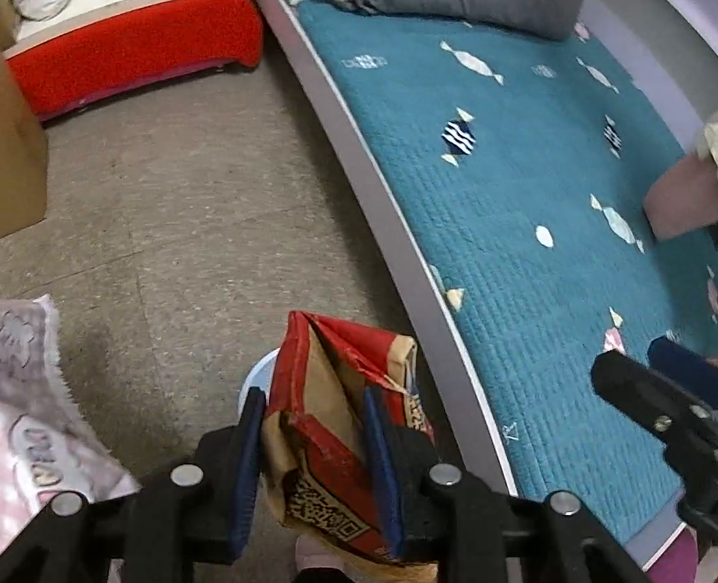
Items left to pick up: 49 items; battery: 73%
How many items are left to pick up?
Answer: There are 49 items left to pick up.
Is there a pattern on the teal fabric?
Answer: Yes, there is.
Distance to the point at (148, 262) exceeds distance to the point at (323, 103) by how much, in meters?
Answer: 0.12 m
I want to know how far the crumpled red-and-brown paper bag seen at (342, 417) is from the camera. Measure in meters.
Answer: 0.11 m
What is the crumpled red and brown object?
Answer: Bag
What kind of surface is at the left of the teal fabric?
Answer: A grey-brown floor
